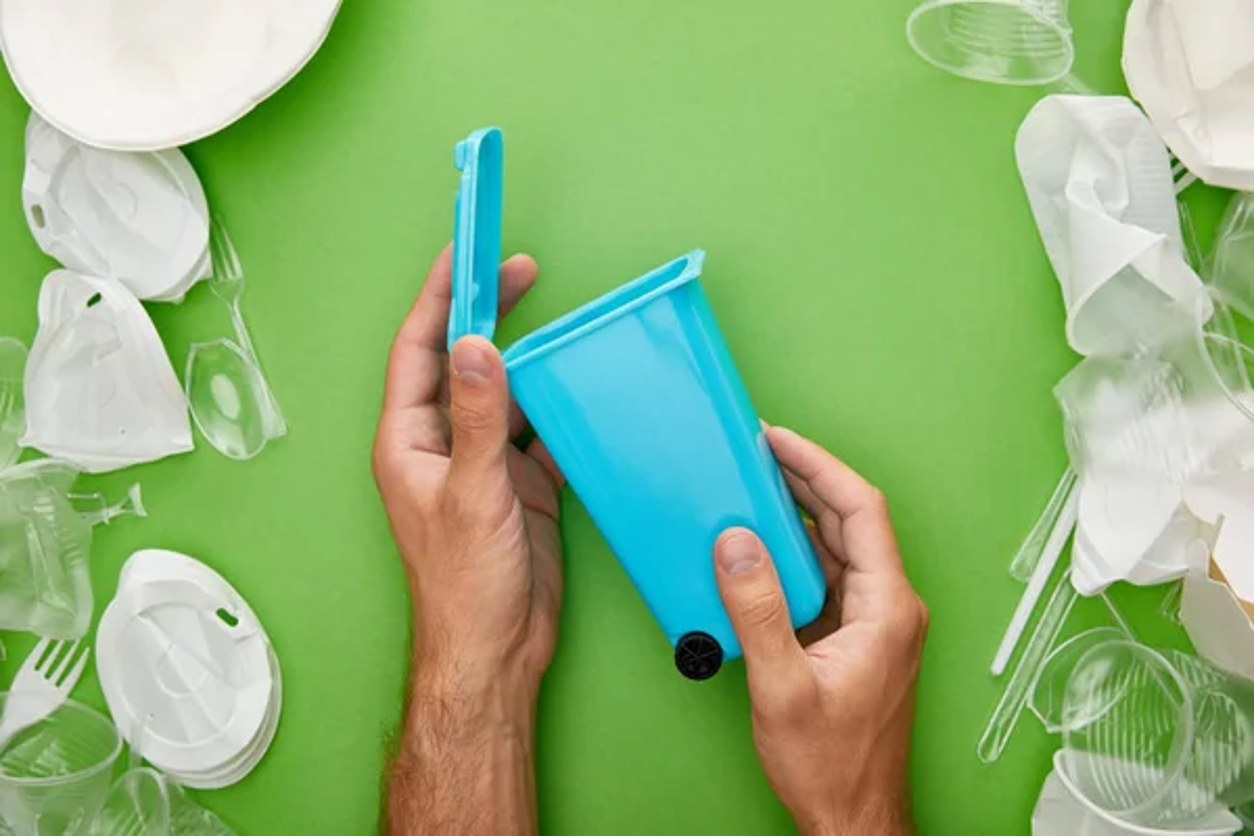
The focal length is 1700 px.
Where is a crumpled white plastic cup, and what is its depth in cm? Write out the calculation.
Pixel: (1108, 222)
Opposite edges: (1069, 97), (1148, 345)
Apparent size = √((1148 - 1069)² + (345 - 97)²) = 260 px
Physical size ≈ 10.1 cm
Depth = focal length · physical size / apparent size = 1700 · 10.1 / 260 = 66.0 cm
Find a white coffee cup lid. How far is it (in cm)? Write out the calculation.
Pixel: (189, 669)
Opposite edges: (143, 552), (230, 782)
Apparent size = √((230 - 143)² + (782 - 552)²) = 246 px
Physical size ≈ 10.6 cm
Depth = focal length · physical size / apparent size = 1700 · 10.6 / 246 = 73.3 cm
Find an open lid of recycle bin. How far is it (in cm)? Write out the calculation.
Pixel: (477, 235)
Opposite edges: (471, 333), (485, 128)
Apparent size = √((485 - 471)² + (333 - 128)²) = 205 px
Physical size ≈ 7.7 cm
Depth = focal length · physical size / apparent size = 1700 · 7.7 / 205 = 63.9 cm
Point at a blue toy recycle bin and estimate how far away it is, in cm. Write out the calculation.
Pixel: (642, 425)
Opposite edges: (458, 145), (793, 621)
Apparent size = √((793 - 458)² + (621 - 145)²) = 582 px
Physical size ≈ 21.5 cm
Depth = focal length · physical size / apparent size = 1700 · 21.5 / 582 = 62.8 cm
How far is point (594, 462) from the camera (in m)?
0.630
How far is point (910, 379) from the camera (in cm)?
68.7
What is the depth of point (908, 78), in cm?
67.9
